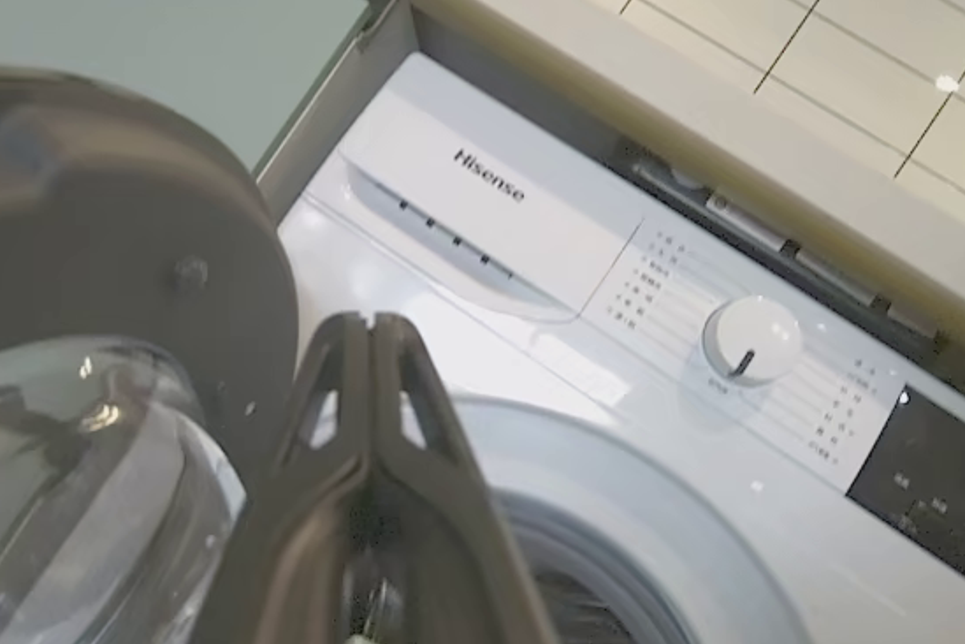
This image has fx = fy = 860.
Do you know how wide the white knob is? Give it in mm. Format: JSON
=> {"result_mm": 61}
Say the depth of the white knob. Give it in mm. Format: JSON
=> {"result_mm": 513}
